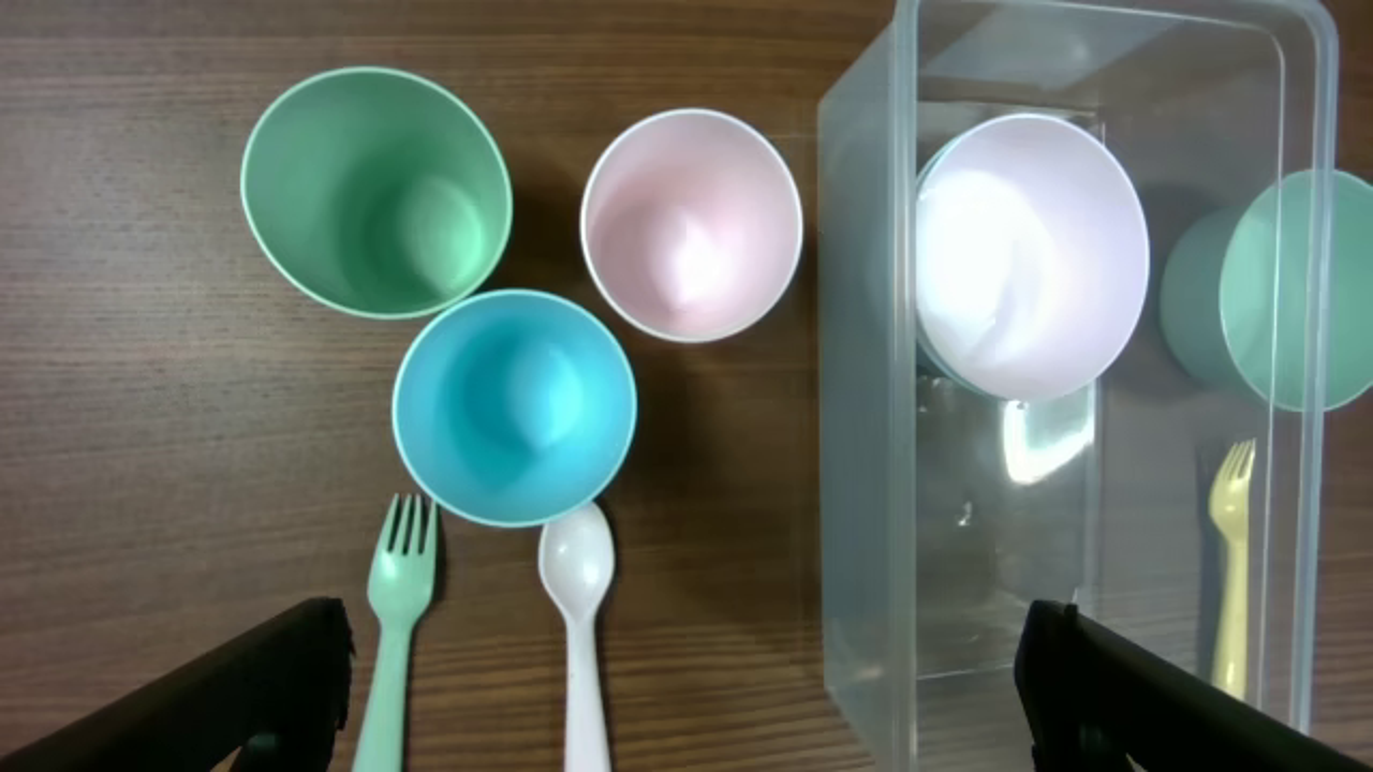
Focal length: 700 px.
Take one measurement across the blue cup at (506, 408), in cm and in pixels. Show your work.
True size ≈ 7.6 cm
Edge pixels: (393, 408), (636, 408)
Apparent size = 636 - 393 = 243 px
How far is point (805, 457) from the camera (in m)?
0.335
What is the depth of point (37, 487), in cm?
26.6
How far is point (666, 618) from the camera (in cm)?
32.4
